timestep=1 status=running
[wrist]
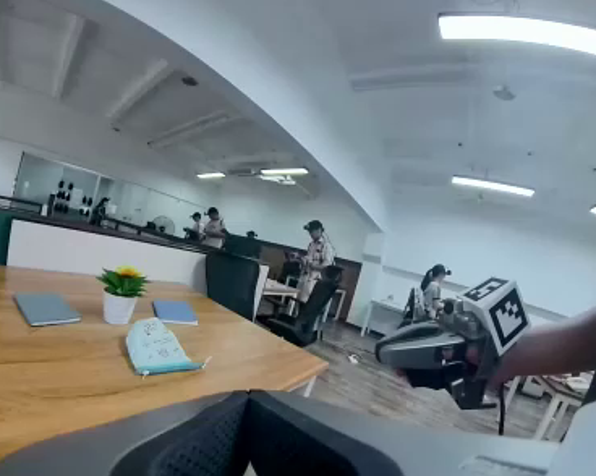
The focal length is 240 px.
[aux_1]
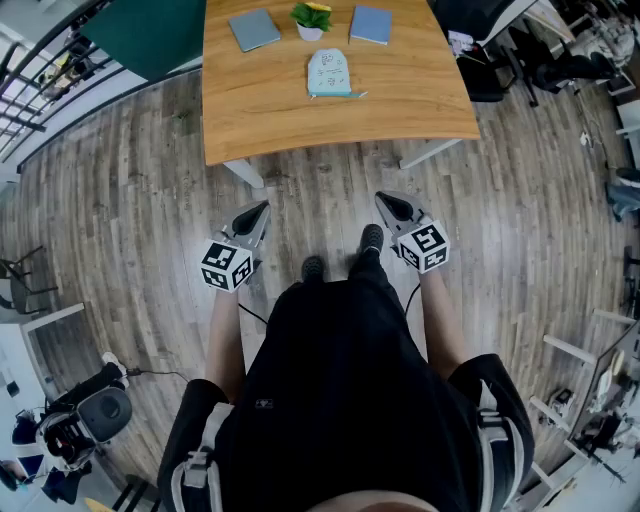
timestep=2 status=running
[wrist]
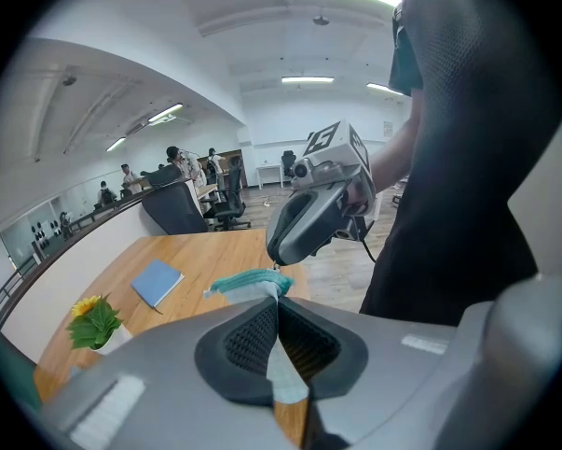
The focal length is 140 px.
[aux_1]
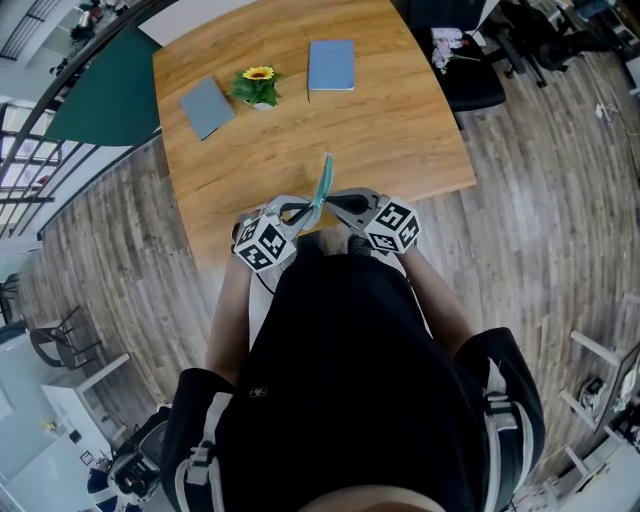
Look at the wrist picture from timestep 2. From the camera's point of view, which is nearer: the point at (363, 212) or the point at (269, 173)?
point at (363, 212)
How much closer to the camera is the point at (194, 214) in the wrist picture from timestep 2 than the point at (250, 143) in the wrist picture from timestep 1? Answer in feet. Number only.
13.3
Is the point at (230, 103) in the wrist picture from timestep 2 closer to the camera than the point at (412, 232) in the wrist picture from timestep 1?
yep
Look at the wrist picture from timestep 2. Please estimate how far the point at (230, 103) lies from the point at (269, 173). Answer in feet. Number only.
8.1
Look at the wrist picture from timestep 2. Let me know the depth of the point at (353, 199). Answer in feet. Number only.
0.5
